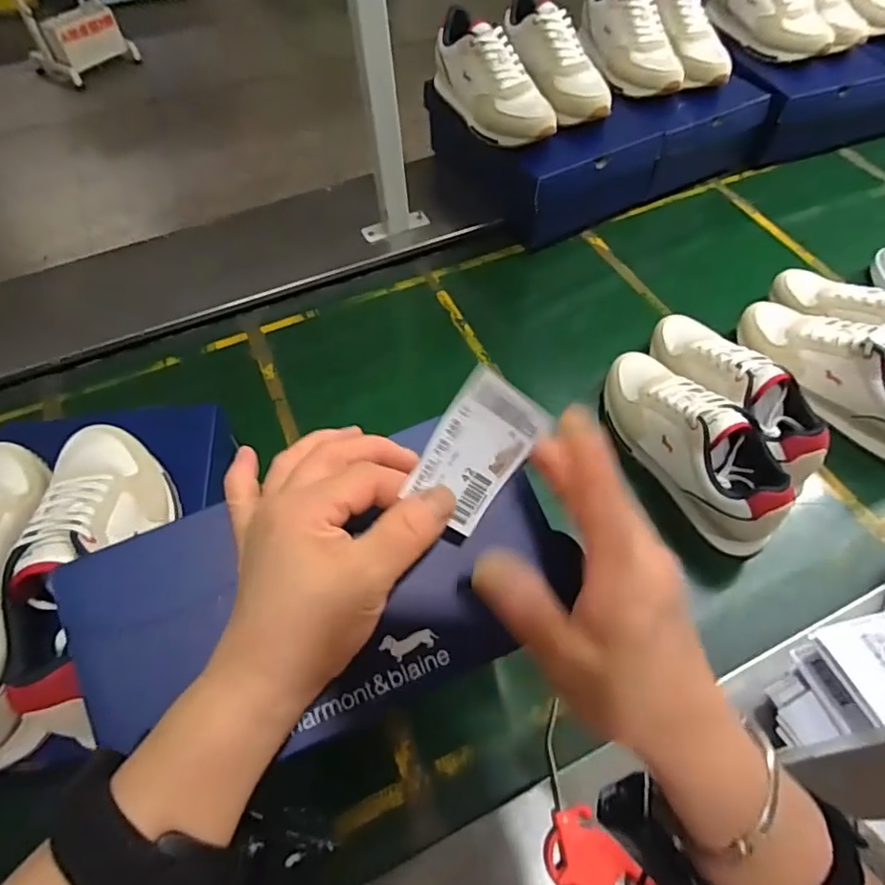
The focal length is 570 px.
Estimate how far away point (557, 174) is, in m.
0.934
